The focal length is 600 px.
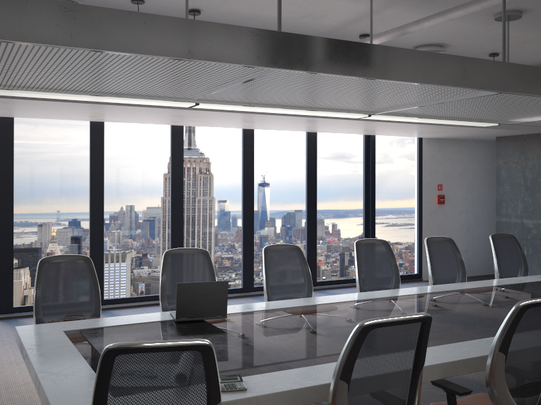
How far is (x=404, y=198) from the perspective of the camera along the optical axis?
1057 centimetres

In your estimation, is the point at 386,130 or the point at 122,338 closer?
the point at 122,338

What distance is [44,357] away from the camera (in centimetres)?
329

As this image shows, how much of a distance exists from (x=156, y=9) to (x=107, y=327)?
120 inches

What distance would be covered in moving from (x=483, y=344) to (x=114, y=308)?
223 inches

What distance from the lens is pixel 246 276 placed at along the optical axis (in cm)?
918

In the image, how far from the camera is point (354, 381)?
8.68ft

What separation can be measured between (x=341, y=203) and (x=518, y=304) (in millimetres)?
7078

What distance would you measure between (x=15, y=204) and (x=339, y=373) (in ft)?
20.4

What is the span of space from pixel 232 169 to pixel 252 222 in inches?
34.5

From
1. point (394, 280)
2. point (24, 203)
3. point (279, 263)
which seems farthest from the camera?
point (24, 203)

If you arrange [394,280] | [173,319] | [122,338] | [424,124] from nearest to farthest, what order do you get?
[122,338], [173,319], [394,280], [424,124]

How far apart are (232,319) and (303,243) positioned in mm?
5472

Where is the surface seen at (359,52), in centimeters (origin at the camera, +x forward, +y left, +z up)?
(324, -48, 82)

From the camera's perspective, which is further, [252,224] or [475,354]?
[252,224]

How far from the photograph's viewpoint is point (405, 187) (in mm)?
10571

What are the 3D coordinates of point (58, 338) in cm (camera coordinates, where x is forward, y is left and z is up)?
(371, 132, -84)

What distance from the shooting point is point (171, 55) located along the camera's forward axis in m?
2.73

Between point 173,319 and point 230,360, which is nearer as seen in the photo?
point 230,360

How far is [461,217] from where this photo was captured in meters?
11.2

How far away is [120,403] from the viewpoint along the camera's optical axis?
223 cm

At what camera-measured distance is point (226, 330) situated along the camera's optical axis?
13.0 feet

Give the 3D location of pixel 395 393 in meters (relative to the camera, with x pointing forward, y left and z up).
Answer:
(2.78, -0.57, -0.88)
